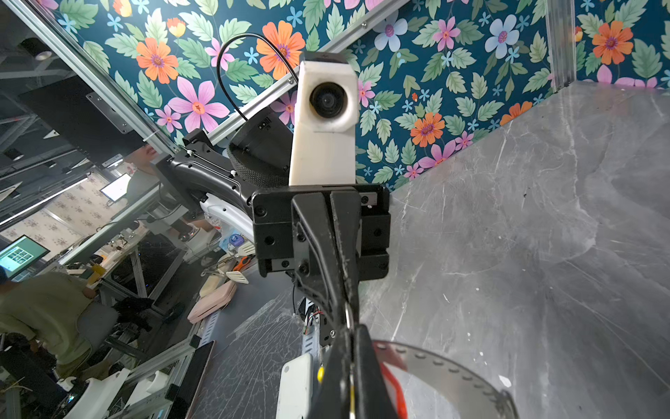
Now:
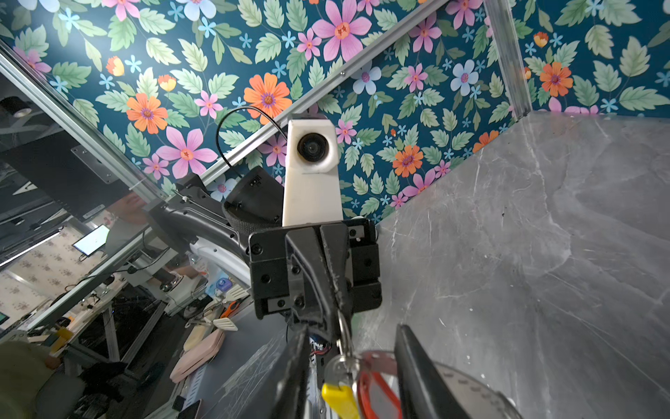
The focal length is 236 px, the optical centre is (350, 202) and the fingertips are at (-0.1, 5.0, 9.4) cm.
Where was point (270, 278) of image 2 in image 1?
[274, 240]
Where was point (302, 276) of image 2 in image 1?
[307, 244]
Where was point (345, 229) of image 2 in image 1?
[356, 196]
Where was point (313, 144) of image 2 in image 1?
[329, 96]
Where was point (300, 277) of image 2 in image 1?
[305, 245]
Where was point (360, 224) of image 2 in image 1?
[373, 191]
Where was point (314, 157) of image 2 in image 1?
[329, 113]
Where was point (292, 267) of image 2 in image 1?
[297, 234]
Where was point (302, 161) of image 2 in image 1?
[315, 116]
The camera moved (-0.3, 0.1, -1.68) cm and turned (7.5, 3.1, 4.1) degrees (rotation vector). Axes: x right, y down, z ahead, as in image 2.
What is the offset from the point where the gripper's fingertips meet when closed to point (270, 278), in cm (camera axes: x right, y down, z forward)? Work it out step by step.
In image 1: (274, 240)
Lens distortion: small
Without the rotation = (274, 240) rotated by (-7.5, -3.1, -4.1) degrees = (261, 280)
Parallax in x = 261 − 270 = -9 px, too small to triangulate
Depth by eye ≈ 17.4 cm
Right of the camera ≈ -6.0 cm
Down from the camera ≈ 5.3 cm
Offset = (right, down, depth) − fingertips = (-6.0, 5.3, 17.4) − (-0.1, 5.0, 9.4) = (-5.9, 0.3, 8.0) cm
Between the fingers? no
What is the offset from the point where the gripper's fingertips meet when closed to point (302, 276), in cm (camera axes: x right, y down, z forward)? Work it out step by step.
In image 1: (307, 244)
Lens distortion: small
Without the rotation = (307, 244) rotated by (-7.5, -3.1, -4.1) degrees = (296, 281)
Parallax in x = 296 − 302 = -6 px, too small to triangulate
Depth by eye ≈ 16.3 cm
Right of the camera ≈ -3.4 cm
Down from the camera ≈ 4.8 cm
Offset = (right, down, depth) − fingertips = (-3.4, 4.8, 16.3) − (-0.1, 5.0, 9.4) = (-3.3, -0.2, 6.9) cm
Between the fingers? no
